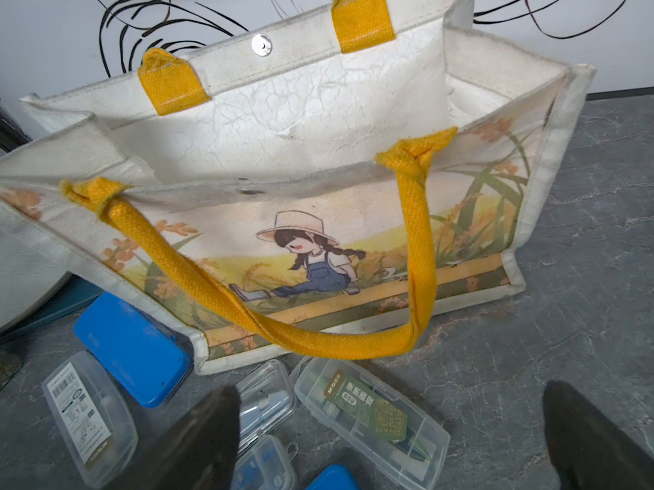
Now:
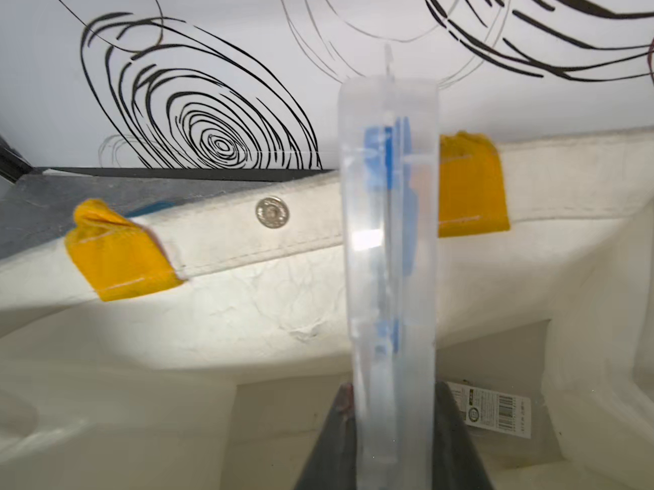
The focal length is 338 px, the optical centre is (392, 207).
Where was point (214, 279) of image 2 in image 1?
[230, 94]
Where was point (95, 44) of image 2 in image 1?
[113, 25]
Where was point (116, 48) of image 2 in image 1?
[130, 26]
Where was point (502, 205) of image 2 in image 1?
[389, 22]
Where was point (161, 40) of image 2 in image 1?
[168, 17]
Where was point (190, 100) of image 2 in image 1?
hidden
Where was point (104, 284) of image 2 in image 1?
[160, 101]
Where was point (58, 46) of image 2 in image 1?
[80, 29]
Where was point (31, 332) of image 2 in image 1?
[117, 129]
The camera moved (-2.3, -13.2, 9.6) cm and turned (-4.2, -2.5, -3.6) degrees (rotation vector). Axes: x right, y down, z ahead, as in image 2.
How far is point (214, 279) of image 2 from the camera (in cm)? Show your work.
Same point in image 1: (230, 94)
Lens distortion: small, but non-square pixels can throw off triangulation
Depth by eye ~ 14.9 cm
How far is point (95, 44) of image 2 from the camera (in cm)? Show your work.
Same point in image 1: (113, 25)
Lens distortion: small, but non-square pixels can throw off triangulation
Depth by eye ~ 38.9 cm
